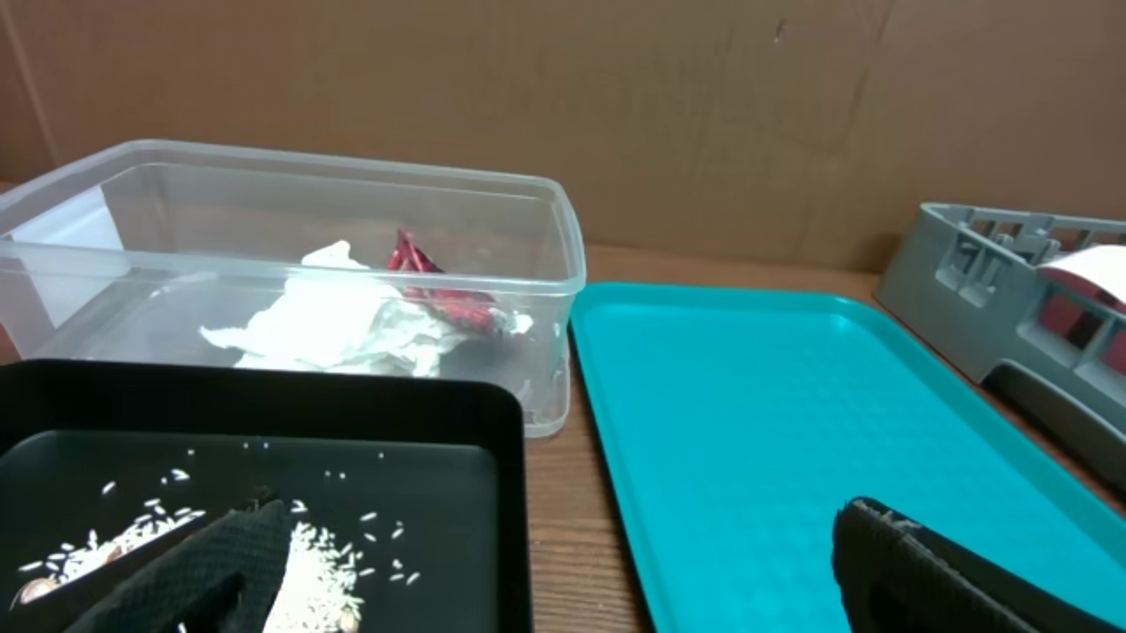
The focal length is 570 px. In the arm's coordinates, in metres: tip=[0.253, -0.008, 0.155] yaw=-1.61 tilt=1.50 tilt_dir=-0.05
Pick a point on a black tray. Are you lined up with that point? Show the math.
Black tray: at (102, 422)
Spot straight below the gripper: below the picture
Gap right in the picture ~ -0.230 m
Gap up in the picture ~ 0.171 m
Picture right, in the arm's axes = (cos(yaw), sin(yaw)) = (cos(-1.61), sin(-1.61)) = (-0.039, -0.999)
Picture up, in the arm's axes = (-sin(yaw), cos(yaw)) = (0.999, -0.039)
Move = gap right * picture right + gap up * picture up = -0.230 * (-0.039, -0.999) + 0.171 * (0.999, -0.039) = (0.180, 0.223) m
New position = tip + move = (0.253, -0.008) + (0.180, 0.223) = (0.433, 0.215) m
Length of the move = sqrt(0.180**2 + 0.223**2) = 0.287 m
Lined up (within 0.02 m)? 0.287 >= 0.02, so no
